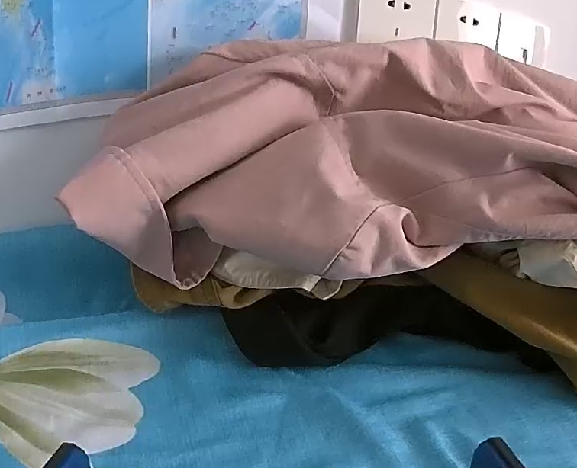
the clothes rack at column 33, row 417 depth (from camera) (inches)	not in view
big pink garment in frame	true
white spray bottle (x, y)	no white spray bottle in view
